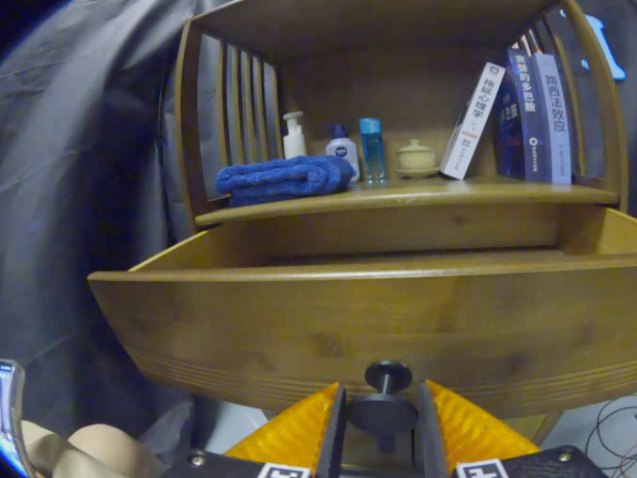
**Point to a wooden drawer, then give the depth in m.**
(415, 316), 0.147 metres

